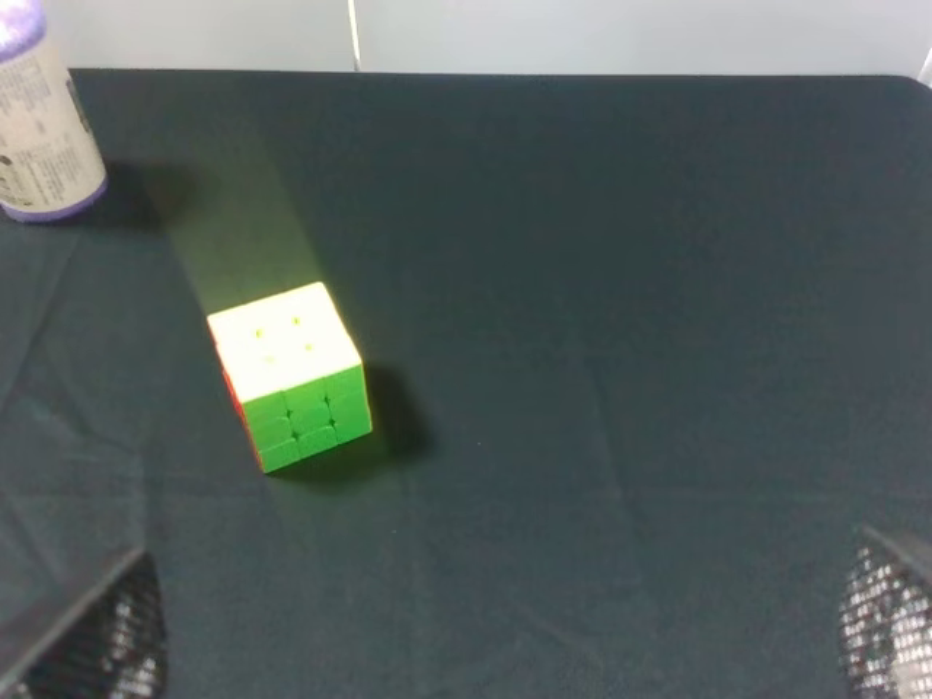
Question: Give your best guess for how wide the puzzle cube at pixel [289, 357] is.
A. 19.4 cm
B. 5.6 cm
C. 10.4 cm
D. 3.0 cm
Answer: B

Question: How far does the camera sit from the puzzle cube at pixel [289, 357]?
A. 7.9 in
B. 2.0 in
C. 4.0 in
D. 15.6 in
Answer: D

